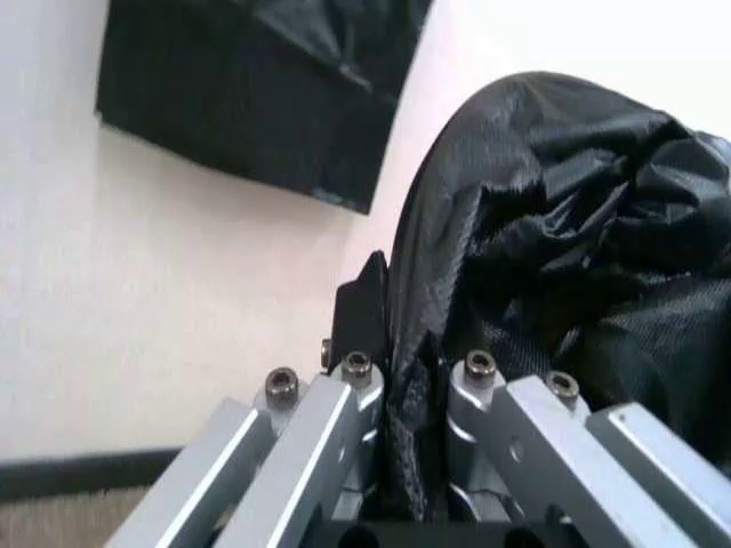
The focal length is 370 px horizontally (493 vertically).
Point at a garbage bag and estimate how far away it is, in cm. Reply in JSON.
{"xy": [275, 91], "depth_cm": 37.3}
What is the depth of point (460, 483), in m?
0.09
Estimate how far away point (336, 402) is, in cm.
7.6
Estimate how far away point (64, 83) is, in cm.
32.5
